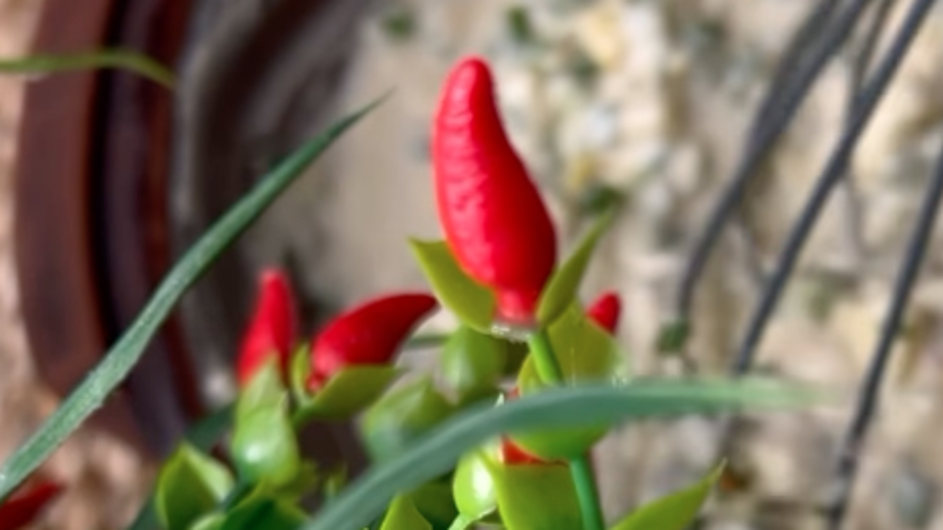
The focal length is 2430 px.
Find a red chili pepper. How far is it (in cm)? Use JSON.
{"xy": [490, 196], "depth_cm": 23.1}
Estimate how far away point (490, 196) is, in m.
0.23
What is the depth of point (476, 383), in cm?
27.9
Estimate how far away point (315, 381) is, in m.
0.30
